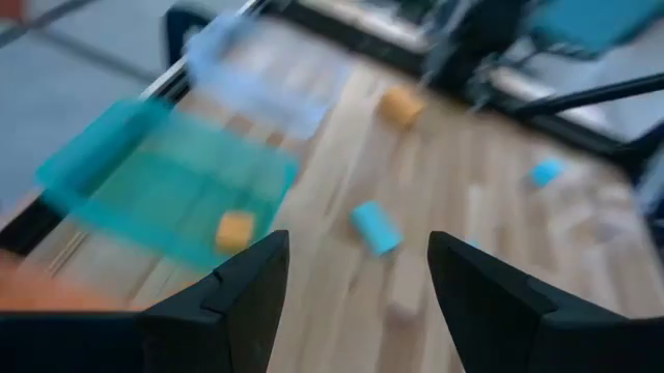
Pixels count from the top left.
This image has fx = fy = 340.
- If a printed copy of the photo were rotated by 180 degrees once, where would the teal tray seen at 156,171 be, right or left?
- right
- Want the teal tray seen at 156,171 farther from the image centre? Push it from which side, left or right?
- right
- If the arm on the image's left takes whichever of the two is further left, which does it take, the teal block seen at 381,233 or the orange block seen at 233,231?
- the orange block
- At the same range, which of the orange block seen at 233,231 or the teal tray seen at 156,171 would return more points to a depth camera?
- the teal tray
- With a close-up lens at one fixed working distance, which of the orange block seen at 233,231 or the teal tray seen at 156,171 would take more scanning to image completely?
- the teal tray
